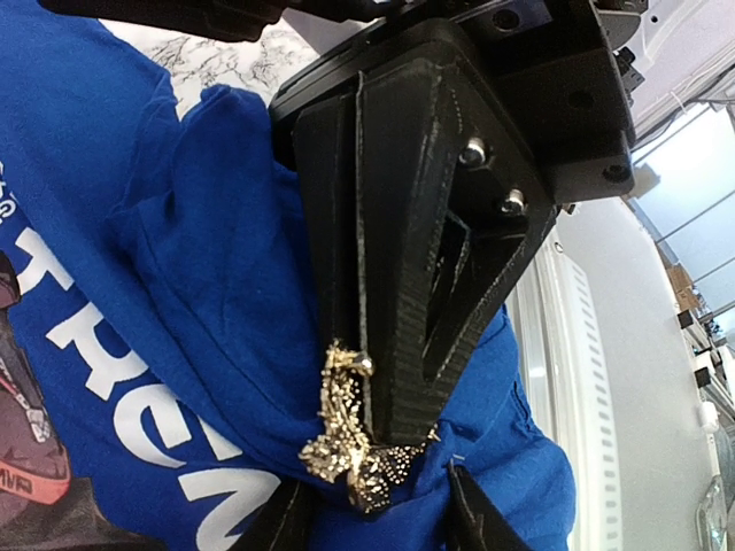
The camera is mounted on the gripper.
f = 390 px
(1) If you stretched a string from the bunched T-shirt @ <172, 287> straight to the gold brooch @ <335, 445>, how long would it be? A rough figure will do.
Solution: 0.06 m.
(2) closer to camera: the gold brooch @ <335, 445> or the bunched T-shirt @ <172, 287>?
Solution: The gold brooch.
(3) does the camera sit more than 0.04 m from the spot at pixel <432, 379>
Write 1 for yes and 0 for no.
Solution: 1
(4) What's the depth of the spot at pixel <593, 227> in this frame? A rough figure will do.
Solution: 0.40 m.
(5) How far off is the spot at pixel <567, 127> from whoever took this picture? A rough figure will do.
Solution: 0.08 m.
(6) How far is the spot at pixel <567, 127> located from the spot at pixel <432, 379>? A rough figure will do.
Solution: 0.07 m.
(7) For this image, determine the depth of the spot at pixel <679, 194>. A rough figure will do.
Solution: 2.30 m.
